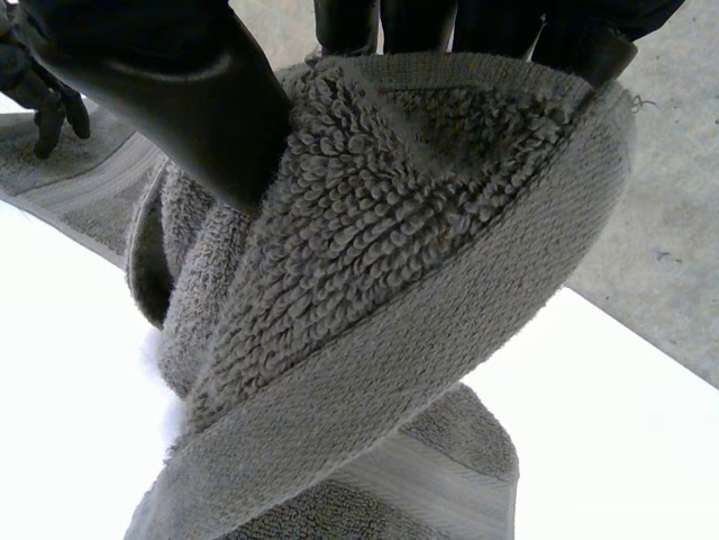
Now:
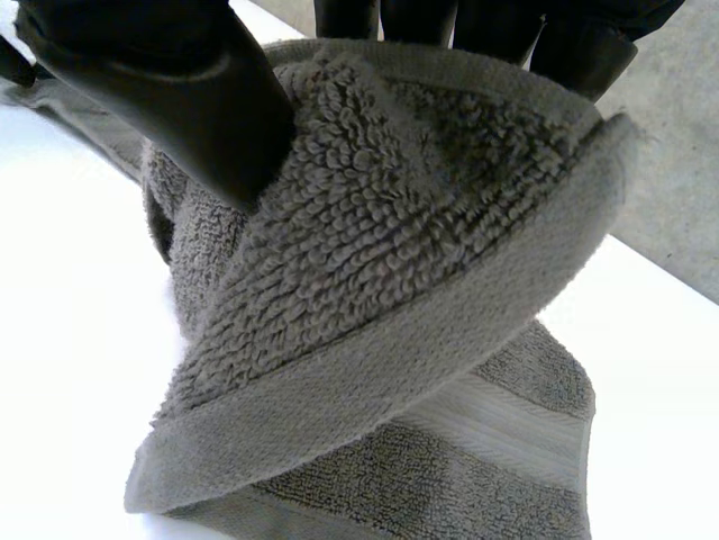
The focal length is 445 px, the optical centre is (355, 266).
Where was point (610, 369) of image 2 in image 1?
[550, 414]
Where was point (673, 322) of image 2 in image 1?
[610, 363]
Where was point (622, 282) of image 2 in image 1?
[564, 326]
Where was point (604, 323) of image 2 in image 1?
[547, 367]
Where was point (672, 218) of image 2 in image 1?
[608, 264]
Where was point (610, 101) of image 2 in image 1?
hidden
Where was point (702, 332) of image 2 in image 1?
[636, 372]
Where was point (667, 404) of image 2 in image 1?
[602, 446]
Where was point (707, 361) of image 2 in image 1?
[640, 401]
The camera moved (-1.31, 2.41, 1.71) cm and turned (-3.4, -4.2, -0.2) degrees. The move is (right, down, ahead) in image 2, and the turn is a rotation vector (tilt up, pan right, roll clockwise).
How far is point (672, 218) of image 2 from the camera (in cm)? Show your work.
Same point in image 1: (608, 264)
Lens distortion: small
Corrected for the turn = (608, 264) rotated by (3.4, 4.2, 0.2) degrees = (654, 238)
Shift in y = 238 - 218 = 20 px
Pixels from centre = 238 - 266 = -28 px
Depth = (focal length * move down - pixels from centre * move ahead) / shift = (445 * 2.41 - (-28) * 1.71) / 20 = (1072.45 - (-47.88)) / 20 = 1120.33 / 20 = 56.0 cm
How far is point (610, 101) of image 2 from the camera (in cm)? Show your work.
Same point in image 1: hidden, so can't triangulate
Depth by eye ~ 56.6 cm
